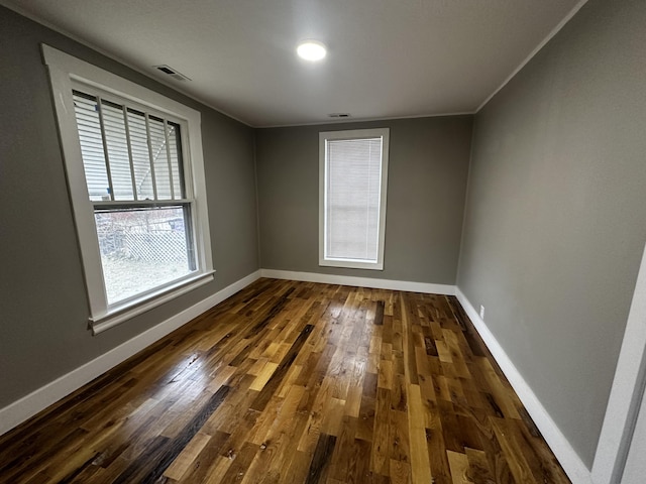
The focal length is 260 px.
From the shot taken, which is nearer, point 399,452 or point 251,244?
point 399,452

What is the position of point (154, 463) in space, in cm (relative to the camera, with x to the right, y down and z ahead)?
(-85, 112, 130)

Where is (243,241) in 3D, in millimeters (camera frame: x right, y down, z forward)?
(-1155, -7, 3730)

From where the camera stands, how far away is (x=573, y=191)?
4.30 feet

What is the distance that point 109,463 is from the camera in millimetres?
1297

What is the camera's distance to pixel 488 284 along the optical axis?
2.44 m

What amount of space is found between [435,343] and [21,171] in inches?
127

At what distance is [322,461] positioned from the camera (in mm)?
1311

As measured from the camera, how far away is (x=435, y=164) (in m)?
3.31

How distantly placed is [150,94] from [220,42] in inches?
37.5

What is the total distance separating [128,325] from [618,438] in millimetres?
2987

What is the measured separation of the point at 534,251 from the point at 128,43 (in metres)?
3.03

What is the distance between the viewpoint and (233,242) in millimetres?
3488

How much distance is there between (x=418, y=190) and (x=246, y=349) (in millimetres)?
2803

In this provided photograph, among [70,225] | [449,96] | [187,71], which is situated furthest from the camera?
[449,96]

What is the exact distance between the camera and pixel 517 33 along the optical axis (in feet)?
5.15

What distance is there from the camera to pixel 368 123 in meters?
3.43

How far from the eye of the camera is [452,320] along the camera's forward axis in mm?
2842

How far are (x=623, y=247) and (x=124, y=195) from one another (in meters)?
3.01

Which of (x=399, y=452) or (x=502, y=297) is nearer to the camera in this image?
(x=399, y=452)

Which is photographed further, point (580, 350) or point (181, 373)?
point (181, 373)

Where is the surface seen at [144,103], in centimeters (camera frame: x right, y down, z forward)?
(-151, -118, 217)

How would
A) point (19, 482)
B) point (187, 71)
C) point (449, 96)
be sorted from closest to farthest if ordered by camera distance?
point (19, 482) < point (187, 71) < point (449, 96)
